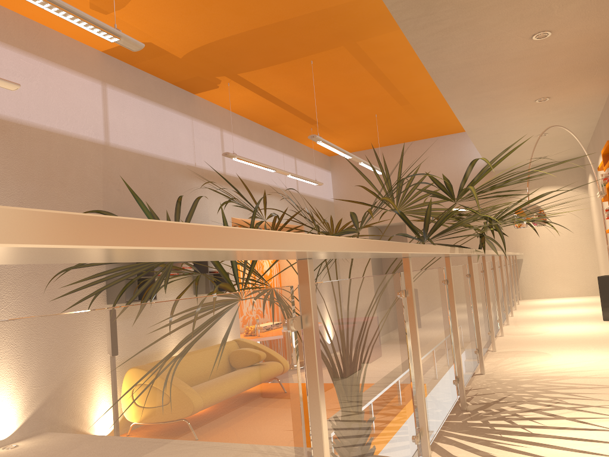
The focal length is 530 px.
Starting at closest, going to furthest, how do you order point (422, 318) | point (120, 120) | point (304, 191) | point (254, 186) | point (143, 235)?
point (143, 235) < point (422, 318) < point (120, 120) < point (254, 186) < point (304, 191)

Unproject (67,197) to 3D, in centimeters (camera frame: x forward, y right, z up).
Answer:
(522, -234, 31)

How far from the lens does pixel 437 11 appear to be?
3727 mm

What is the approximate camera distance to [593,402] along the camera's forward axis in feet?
9.58

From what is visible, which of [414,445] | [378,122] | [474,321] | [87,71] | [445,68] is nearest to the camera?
[414,445]

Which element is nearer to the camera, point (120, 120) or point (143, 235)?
point (143, 235)

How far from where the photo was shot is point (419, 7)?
365 cm

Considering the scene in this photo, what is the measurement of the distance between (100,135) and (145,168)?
0.74 meters

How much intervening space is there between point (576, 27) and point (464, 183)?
2551 mm

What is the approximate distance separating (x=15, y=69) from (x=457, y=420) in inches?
186

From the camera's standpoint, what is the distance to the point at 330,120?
30.5 ft

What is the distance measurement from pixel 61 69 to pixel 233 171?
3.23 m

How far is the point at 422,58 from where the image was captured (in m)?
4.54

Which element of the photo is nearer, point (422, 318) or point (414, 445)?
point (414, 445)

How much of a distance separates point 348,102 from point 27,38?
4.75 metres

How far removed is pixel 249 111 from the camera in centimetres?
842

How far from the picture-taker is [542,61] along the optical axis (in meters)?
4.86

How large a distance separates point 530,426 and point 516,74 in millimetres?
3663

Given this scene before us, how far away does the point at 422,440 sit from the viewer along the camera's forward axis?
2072 millimetres

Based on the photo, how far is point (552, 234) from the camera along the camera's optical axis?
1015 centimetres

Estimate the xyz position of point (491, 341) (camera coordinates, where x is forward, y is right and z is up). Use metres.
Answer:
(4.81, 1.71, -1.02)

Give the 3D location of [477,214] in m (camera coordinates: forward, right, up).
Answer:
(2.46, 0.80, 0.07)

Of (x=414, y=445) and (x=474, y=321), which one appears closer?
(x=414, y=445)
